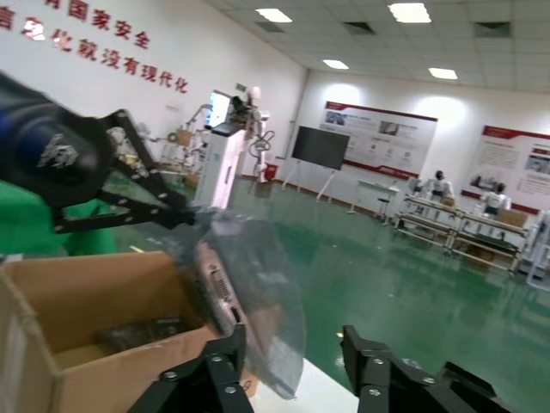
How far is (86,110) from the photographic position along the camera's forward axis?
17.242 feet

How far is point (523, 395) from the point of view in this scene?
2143mm

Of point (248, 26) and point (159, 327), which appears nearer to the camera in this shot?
point (159, 327)

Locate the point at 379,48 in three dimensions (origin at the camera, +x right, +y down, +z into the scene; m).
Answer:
(1.732, -2.700, 5.649)

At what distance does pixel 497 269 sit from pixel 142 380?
20.800 ft

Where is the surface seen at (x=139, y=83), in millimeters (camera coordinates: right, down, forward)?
(-2306, -2111, 5628)

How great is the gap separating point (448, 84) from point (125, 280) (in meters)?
6.835

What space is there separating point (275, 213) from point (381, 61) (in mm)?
3455

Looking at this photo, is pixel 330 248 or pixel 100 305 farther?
pixel 330 248

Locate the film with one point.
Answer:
(245, 300)

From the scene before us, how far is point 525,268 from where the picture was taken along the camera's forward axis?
5024 millimetres

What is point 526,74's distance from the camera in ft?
16.603

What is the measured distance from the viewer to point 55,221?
0.264 metres

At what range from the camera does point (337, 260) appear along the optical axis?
390.4 cm

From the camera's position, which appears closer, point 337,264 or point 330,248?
point 337,264

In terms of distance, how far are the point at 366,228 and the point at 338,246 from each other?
177.9 cm

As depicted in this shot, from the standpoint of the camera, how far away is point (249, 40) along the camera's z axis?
6.691 m

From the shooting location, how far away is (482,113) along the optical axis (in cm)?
573.8
